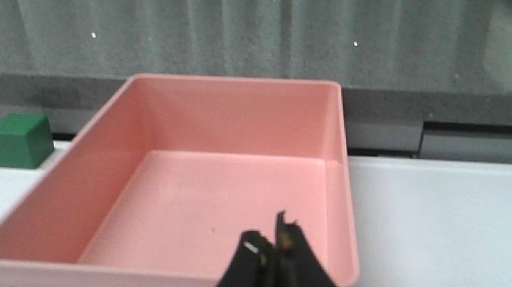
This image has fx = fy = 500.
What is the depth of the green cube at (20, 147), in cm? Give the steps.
Real span ~ 6.3 cm
Edges: (20, 114), (20, 167)
Span in pixels = 167 - 114 = 53 px
Distance = focal length * real span / span in pixels = 500 * 6.3 / 53 = 59.4 cm
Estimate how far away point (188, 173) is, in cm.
57.5
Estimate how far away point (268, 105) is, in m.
0.58
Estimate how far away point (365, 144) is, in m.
0.62
